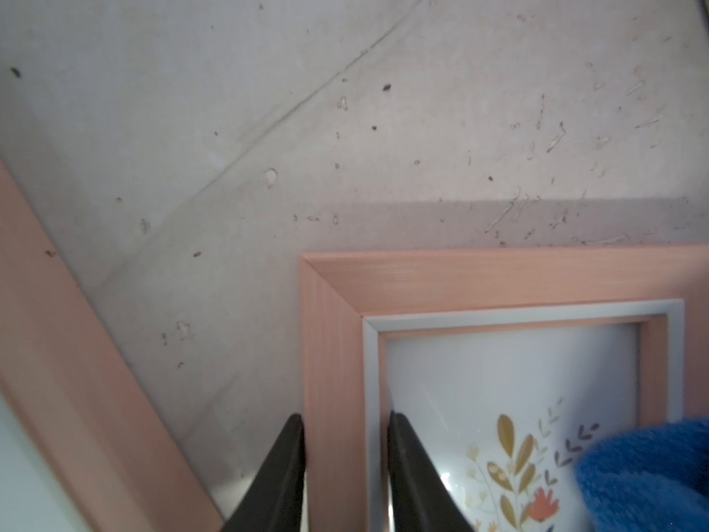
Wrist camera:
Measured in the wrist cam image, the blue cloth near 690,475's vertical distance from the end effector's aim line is 1.2 cm down.
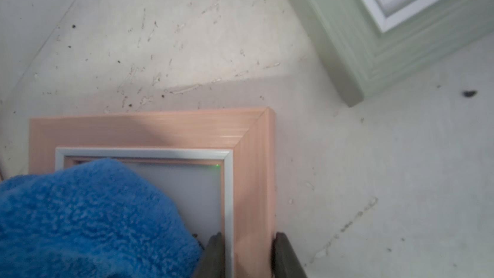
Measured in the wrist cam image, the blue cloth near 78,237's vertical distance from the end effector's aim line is 1.8 cm up.
